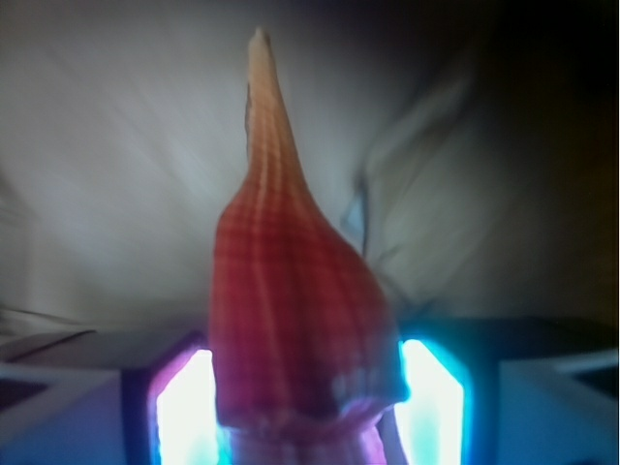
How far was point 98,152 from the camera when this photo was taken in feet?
0.285

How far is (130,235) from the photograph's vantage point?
0.090 metres

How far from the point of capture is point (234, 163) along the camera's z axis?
94mm

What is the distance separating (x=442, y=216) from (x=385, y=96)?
43mm

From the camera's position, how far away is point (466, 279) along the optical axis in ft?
0.354

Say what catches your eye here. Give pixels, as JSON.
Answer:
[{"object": "shell", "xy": [292, 310]}]

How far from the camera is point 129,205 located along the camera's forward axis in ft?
0.294

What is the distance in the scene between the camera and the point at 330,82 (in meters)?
0.099

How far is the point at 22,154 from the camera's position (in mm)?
84

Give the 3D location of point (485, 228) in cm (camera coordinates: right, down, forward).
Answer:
(6.5, -0.3, 10.6)

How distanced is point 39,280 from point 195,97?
6.9 cm

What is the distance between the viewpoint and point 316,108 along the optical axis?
0.326 feet

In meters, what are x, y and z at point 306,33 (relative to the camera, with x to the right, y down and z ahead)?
(0.004, -0.063, 0.096)

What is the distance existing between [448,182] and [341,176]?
0.036 meters

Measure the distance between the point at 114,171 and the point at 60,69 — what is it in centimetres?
3.4
